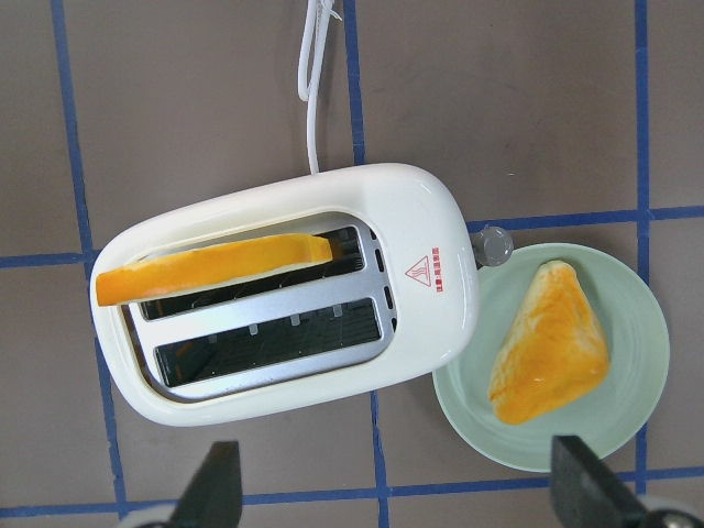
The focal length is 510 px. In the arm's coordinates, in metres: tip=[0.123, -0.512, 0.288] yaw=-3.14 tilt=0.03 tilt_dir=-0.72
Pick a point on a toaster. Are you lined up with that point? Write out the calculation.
Toaster: pixel (363, 321)
Spot straight below the gripper: (382, 350)
Offset right in the image ≈ -0.011 m
Offset up in the image ≈ 0.009 m
Image right, in the arm's axes = (cos(yaw), sin(yaw)) = (cos(-3.14), sin(-3.14)) = (-1.000, -0.002)
Image up, in the arm's axes = (-sin(yaw), cos(yaw)) = (0.002, -1.000)
Move = offset right × image right + offset up × image up = -0.011 × (-1.000, -0.002) + 0.009 × (0.002, -1.000) = (0.011, -0.009) m
New position = tip + move = (0.123, -0.512) + (0.011, -0.009) = (0.134, -0.521) m
Distance to move = √(0.011² + (-0.009)²) = 0.014 m
Lined up (within 0.02 m)? 0.014 < 0.02, so yes
